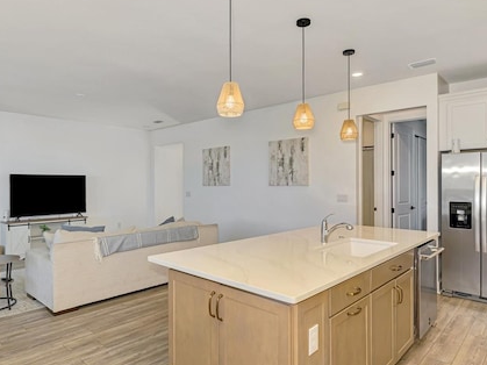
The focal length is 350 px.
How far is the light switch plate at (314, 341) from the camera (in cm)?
162.1
